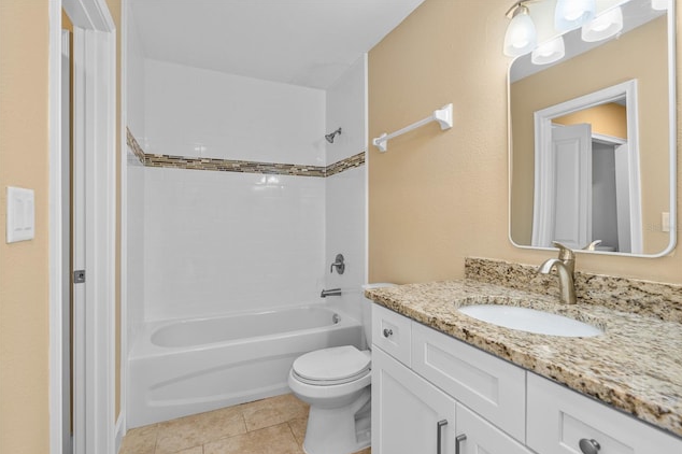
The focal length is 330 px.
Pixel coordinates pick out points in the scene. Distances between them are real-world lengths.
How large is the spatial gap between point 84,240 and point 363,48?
6.78 ft

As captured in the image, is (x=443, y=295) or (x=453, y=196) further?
(x=453, y=196)

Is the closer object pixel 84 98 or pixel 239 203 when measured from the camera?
pixel 84 98

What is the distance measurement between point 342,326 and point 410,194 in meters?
1.10

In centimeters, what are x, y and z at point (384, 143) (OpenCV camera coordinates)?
(29, -55, 215)

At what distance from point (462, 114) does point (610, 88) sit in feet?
2.02

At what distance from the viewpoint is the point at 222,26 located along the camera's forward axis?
2066 millimetres

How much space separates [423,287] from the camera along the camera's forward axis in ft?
4.36

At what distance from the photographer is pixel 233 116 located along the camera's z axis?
2778 mm

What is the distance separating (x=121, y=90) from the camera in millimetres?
1675

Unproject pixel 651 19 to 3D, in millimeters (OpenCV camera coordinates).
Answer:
(897, -599, 948)

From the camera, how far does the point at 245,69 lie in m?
2.66

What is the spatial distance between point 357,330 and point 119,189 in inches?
68.4

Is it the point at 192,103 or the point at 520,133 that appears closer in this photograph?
the point at 520,133

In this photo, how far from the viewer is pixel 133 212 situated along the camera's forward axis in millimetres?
2047

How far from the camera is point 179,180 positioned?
2.59 meters

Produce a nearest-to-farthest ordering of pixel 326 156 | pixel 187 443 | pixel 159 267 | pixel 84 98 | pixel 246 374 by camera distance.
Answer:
pixel 84 98
pixel 187 443
pixel 246 374
pixel 159 267
pixel 326 156

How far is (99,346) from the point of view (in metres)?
1.44

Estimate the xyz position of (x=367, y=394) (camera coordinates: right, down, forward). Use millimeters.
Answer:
(138, 879, 1716)

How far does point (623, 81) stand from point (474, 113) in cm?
57

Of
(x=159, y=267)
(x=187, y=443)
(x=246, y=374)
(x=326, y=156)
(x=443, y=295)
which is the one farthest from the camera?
(x=326, y=156)

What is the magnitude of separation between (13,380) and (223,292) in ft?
6.95

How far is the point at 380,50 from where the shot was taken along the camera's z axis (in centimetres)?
225
